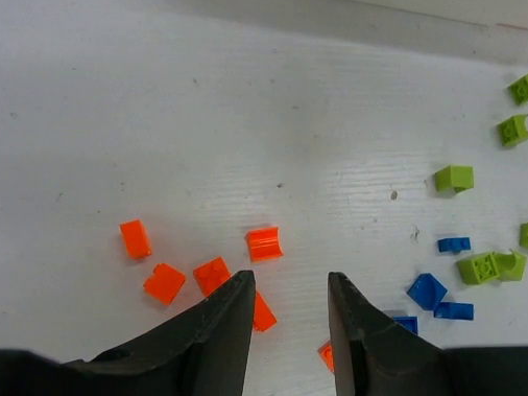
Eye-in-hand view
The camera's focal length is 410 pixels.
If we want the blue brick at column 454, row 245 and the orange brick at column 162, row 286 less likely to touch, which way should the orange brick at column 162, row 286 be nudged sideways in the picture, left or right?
Left.
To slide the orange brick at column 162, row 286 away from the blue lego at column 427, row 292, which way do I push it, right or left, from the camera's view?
Left.
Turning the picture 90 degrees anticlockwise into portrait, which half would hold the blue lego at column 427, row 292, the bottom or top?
Top.
